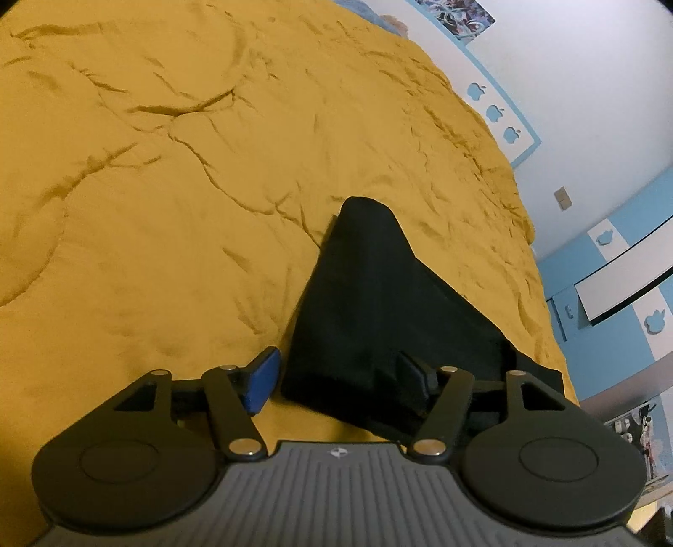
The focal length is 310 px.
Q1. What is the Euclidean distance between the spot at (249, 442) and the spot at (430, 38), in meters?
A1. 2.070 meters

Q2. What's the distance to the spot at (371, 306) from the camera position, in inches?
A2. 7.6 inches

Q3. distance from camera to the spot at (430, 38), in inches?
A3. 55.5 inches

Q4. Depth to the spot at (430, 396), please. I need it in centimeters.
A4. 9.5 centimeters

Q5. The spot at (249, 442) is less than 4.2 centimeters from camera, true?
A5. No

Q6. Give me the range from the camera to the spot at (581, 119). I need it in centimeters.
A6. 142.4 centimeters

